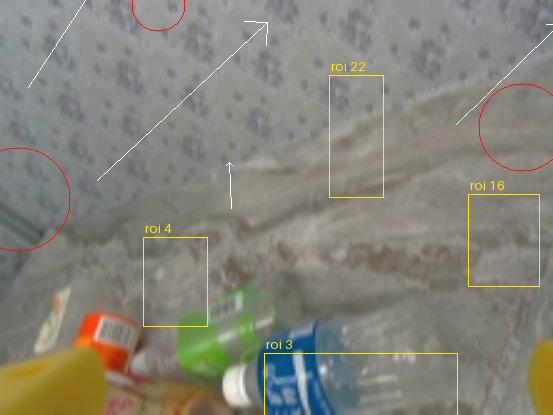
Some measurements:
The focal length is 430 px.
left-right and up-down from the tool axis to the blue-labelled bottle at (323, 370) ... right by 6 mm; down by 144 mm
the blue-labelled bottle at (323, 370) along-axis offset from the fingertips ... 135 mm
